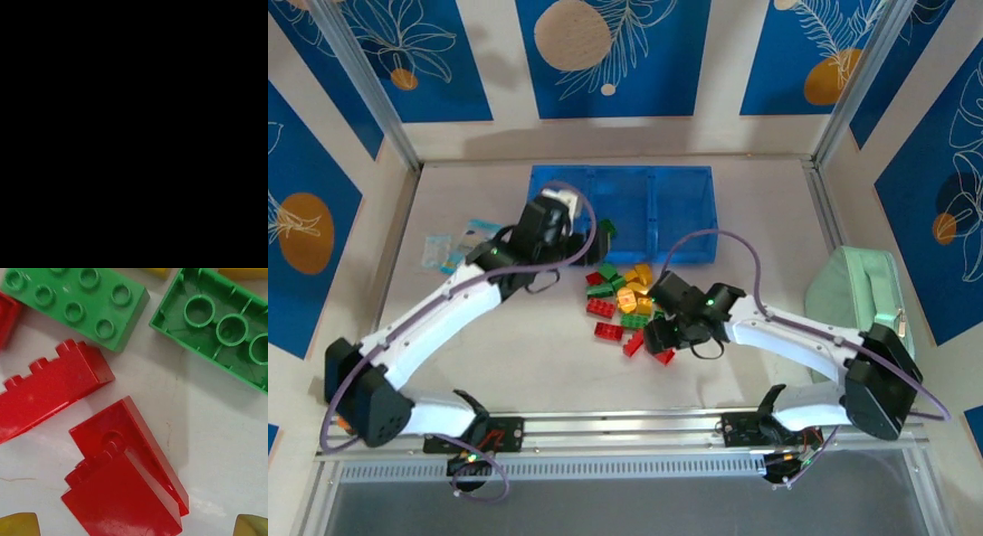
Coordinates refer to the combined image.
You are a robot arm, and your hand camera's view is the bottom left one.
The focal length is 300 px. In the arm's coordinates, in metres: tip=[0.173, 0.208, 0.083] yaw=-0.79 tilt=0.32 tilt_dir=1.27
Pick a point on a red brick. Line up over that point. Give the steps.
Red brick: at (123, 508)
Where the gripper would land: (144, 503)
Error right in the image ≈ -0.008 m
Error up in the image ≈ -0.002 m
Image right, in the arm's axes = (cos(yaw), sin(yaw)) = (cos(-0.79), sin(-0.79)) = (0.704, -0.710)
Image up, in the arm's axes = (-sin(yaw), cos(yaw)) = (0.710, 0.704)
Move = error right * image right + error up * image up = -0.008 * (0.704, -0.710) + (-0.002) * (0.710, 0.704) = (-0.007, 0.004) m
Goal = tip + move = (0.173, 0.208) + (-0.007, 0.004) = (0.166, 0.212) m
Length of the move = sqrt((-0.007)^2 + 0.004^2) = 0.008 m
Lined up before the move (within 0.02 m)? 0.008 < 0.02, so yes
